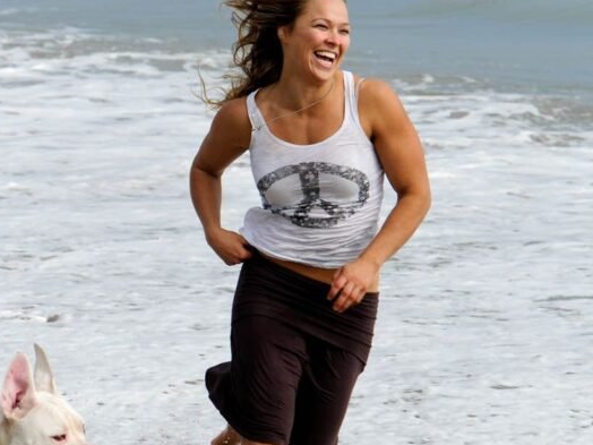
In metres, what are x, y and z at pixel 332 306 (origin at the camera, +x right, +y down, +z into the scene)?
(0.10, 0.24, 9.33)

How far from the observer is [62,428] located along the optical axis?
26.3 feet

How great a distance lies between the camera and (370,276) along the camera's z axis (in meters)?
9.03

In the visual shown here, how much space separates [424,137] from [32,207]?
5.87m

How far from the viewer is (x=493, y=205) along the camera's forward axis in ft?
70.4

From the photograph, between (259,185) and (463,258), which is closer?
(259,185)

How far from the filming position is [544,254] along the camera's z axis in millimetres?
18794

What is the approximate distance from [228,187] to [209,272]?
4.87 m

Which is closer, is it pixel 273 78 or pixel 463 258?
pixel 273 78

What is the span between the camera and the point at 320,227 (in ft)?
30.7

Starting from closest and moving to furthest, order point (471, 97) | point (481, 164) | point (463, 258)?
point (463, 258), point (481, 164), point (471, 97)

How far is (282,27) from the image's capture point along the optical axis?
939cm

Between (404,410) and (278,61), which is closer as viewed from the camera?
(278,61)

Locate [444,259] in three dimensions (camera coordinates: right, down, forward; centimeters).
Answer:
(85, 21, 1860)

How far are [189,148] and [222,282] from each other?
8.26 metres

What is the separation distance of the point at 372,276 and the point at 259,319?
43cm

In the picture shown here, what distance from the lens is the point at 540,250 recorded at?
62.2 ft

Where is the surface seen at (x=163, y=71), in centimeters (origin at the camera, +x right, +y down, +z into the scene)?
(-143, -162, 3479)

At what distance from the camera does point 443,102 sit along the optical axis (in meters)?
30.2

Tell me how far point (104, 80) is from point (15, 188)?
10.8m

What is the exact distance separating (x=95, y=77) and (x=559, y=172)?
10843 mm

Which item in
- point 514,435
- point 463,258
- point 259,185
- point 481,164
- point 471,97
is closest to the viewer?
point 259,185

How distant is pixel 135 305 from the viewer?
16.6 meters
